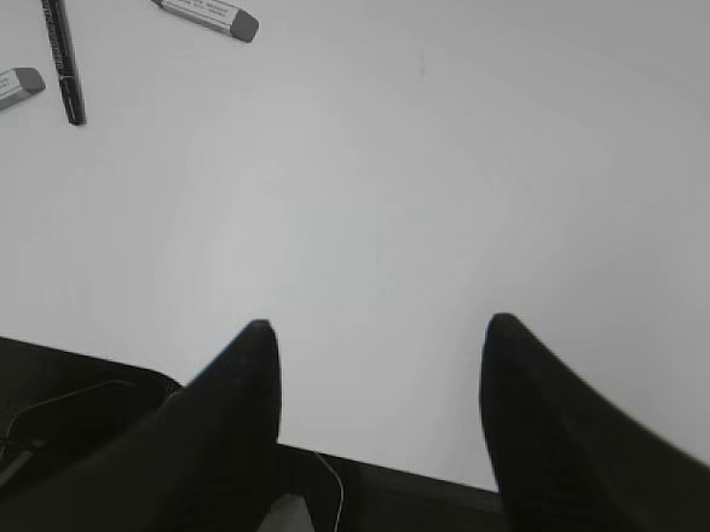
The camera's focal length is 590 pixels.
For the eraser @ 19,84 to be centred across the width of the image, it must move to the right.
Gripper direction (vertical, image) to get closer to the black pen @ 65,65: up.
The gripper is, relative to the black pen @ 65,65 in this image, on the right.
